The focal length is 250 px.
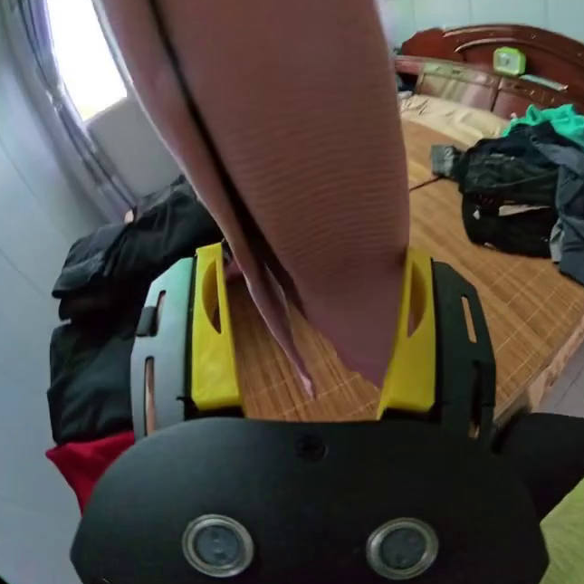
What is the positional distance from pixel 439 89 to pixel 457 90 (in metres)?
0.21

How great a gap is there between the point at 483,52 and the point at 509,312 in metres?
2.03

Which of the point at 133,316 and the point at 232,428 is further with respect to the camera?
the point at 133,316

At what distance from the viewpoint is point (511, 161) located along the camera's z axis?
0.67 m

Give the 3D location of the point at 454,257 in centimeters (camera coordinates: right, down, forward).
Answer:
(50.1, -9.2, 68.3)

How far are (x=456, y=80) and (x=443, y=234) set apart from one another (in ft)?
5.57

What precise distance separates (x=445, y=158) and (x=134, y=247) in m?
1.39

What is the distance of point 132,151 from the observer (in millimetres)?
2042

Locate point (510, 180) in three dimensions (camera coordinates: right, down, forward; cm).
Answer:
(81.7, -38.4, 66.3)

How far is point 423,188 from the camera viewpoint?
91.9 centimetres

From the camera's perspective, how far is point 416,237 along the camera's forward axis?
0.77m

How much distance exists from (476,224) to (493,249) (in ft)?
0.37

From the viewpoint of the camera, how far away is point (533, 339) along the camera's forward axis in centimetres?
47.5

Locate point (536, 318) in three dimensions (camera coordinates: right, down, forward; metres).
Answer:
(0.662, 0.106, 0.498)

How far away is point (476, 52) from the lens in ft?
3.31

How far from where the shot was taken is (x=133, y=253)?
2.566ft

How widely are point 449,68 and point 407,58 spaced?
24.50 inches

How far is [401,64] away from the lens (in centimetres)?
171.2

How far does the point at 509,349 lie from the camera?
486 mm
